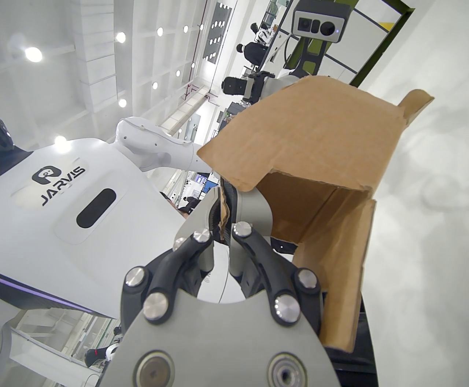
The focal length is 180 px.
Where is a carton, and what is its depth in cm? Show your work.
Location: (316, 145)
Edge pixels: (210, 166), (372, 217)
Apparent size = √((372 − 210)² + (217 − 166)²) = 170 px
True size ≈ 8.6 cm
Depth = focal length × true size ÷ apparent size = 180 × 8.6 ÷ 170 = 9.1 cm
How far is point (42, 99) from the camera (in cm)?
254.9
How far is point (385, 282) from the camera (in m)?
0.243
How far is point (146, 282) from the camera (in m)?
0.066
